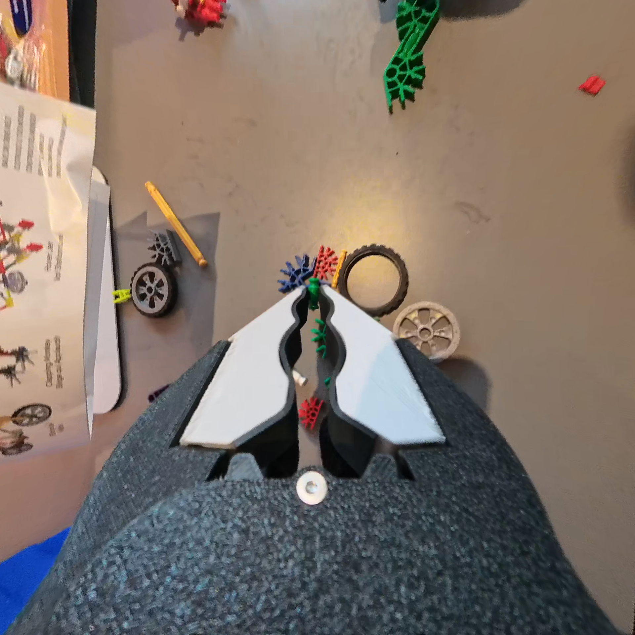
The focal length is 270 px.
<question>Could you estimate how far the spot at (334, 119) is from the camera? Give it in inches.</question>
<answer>about 7.0 inches</answer>
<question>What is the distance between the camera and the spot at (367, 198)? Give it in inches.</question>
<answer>about 6.9 inches</answer>
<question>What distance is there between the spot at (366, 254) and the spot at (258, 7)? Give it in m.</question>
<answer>about 0.195 metres</answer>
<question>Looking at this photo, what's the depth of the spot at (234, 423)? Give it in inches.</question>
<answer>about 2.6 inches</answer>
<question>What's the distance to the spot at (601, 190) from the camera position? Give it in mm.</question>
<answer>about 140 millimetres</answer>
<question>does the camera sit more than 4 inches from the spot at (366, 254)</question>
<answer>yes</answer>
